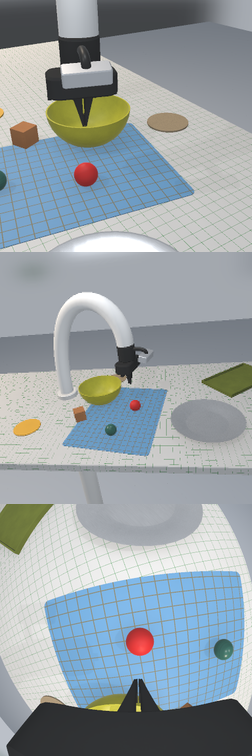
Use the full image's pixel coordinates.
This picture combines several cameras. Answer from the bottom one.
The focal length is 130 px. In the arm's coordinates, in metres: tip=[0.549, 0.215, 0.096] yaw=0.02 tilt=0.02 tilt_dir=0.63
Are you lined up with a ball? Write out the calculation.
Ball: at (139, 641)
Going straight down, the gripper lands at: (136, 653)
Error right in the image: about 0.004 m
Error up in the image: about 0.019 m
Image right, in the arm's axes = (cos(yaw), sin(yaw)) = (cos(0.02), sin(0.02)) = (1.000, 0.020)
Image up, in the arm's axes = (-sin(yaw), cos(yaw)) = (-0.020, 1.000)
Move = error right * image right + error up * image up = 0.004 * (1.000, 0.020) + 0.019 * (-0.020, 1.000) = (0.004, 0.019) m
New position = tip + move = (0.549, 0.215) + (0.004, 0.019) = (0.553, 0.234) m
Length of the move = sqrt(0.004^2 + 0.019^2) = 0.019 m
Lined up (within 0.02 m)? 0.019 < 0.02, so yes
